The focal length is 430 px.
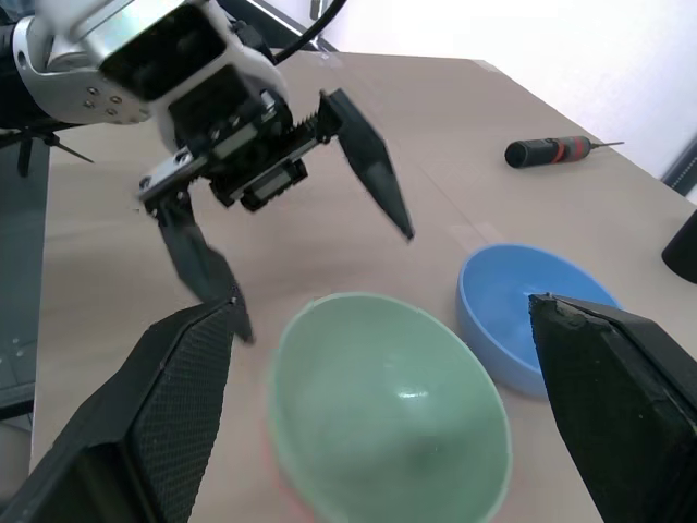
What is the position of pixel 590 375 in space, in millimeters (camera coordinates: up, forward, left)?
(-20, 75, -43)

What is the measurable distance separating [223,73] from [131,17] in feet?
0.13

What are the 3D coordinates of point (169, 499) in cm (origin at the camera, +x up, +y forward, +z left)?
(-3.6, 6.5, 2.7)

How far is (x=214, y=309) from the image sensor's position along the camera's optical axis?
0.09 metres

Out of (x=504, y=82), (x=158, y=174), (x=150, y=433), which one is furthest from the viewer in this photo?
(x=504, y=82)

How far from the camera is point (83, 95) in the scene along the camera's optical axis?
23.9 centimetres

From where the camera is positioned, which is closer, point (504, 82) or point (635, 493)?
point (635, 493)

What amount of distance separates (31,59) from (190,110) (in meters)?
0.11

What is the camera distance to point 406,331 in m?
0.28

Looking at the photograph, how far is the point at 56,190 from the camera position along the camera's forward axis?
371mm

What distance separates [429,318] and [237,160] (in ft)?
0.49

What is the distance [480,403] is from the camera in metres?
0.25

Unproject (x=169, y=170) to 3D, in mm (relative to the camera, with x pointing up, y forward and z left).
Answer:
(42, 197, 81)

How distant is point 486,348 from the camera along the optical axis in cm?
29.8

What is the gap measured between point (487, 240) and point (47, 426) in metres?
0.40

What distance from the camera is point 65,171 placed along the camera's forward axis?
1.275 feet

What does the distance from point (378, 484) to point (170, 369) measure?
21.1 cm

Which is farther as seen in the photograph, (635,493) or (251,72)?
(251,72)

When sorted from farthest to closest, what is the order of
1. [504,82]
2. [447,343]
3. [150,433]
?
1. [504,82]
2. [447,343]
3. [150,433]

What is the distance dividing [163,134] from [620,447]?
0.671ft

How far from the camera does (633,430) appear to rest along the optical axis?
0.06m

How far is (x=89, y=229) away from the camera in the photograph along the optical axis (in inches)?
13.70

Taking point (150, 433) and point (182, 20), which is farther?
point (182, 20)
